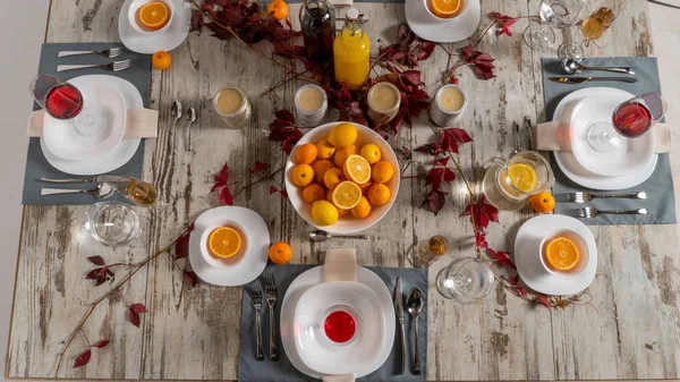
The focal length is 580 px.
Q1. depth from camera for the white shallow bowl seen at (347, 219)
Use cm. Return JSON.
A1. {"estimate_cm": 133.1}

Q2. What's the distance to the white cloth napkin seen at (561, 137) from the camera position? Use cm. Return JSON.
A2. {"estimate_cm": 141.7}

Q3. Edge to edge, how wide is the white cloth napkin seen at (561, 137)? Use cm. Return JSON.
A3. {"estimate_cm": 6.1}

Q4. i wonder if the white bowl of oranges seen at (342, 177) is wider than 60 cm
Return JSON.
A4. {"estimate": false}

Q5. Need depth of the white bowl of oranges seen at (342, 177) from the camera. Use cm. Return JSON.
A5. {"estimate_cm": 131.1}

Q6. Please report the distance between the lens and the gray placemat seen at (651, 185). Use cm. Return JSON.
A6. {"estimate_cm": 142.1}

